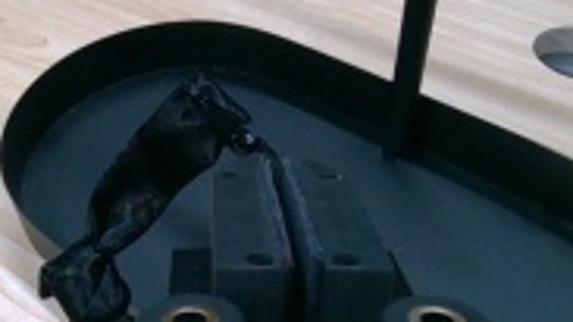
Depth-wise, of the spot at pixel 133,60 and the spot at pixel 505,245, the nearer is the spot at pixel 505,245.
In this image, the depth of the spot at pixel 39,92 is roughly 0.32 m.
The spot at pixel 392,167 has a depth from the camera of 0.31 m.
